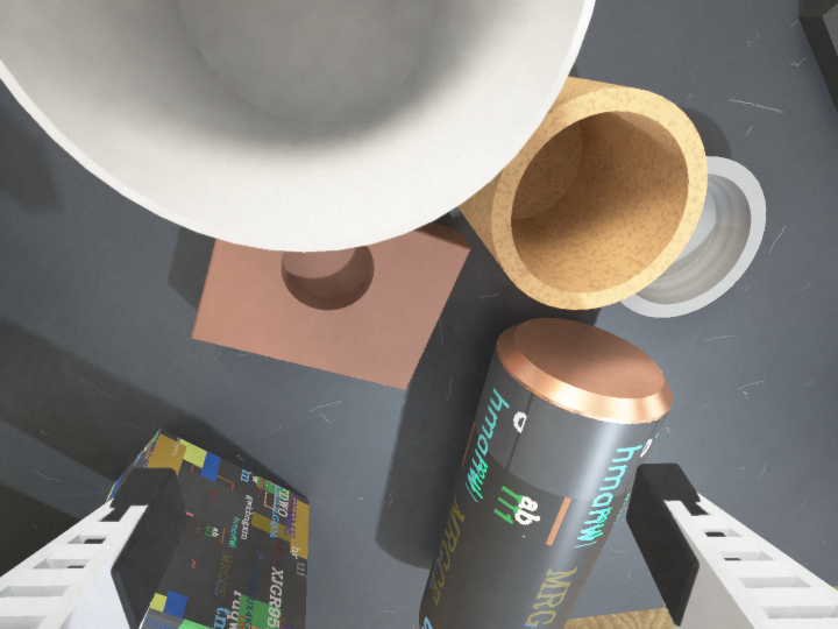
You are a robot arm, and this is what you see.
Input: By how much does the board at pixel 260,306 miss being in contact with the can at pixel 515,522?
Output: 0.02 m.
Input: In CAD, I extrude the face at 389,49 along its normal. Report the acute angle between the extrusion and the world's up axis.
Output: 0°.
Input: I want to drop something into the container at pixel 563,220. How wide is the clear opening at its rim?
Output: 0.04 m.
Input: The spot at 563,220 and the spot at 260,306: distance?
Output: 0.09 m.
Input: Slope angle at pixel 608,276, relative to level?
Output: 90°.
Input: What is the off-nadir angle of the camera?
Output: 29°.
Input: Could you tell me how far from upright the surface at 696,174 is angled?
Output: 90°.
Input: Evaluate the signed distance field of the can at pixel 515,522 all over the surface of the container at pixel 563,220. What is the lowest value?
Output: 0.03 m.
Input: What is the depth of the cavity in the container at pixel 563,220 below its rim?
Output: 0.05 m.
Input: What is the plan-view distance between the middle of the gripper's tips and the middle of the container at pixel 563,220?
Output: 0.07 m.
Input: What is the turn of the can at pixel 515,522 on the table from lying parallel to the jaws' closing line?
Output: 79°.
